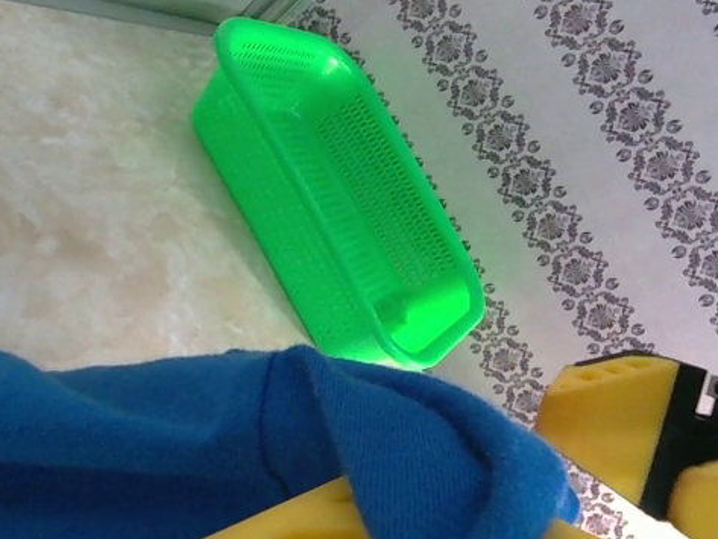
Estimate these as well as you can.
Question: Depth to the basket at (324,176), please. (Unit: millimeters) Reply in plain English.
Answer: Seen from the camera, the basket at (324,176) lies at a depth of 739 millimeters.

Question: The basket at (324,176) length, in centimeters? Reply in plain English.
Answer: Taking its longest dimension, the basket at (324,176) measures about 37 centimeters.

